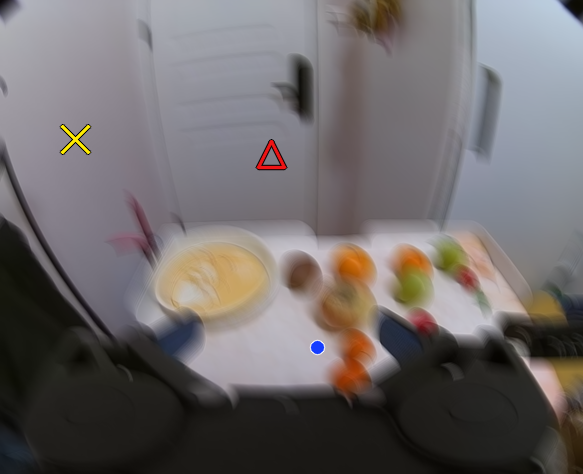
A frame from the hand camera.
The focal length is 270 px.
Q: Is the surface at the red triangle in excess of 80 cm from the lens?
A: yes
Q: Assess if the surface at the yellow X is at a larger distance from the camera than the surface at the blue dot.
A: yes
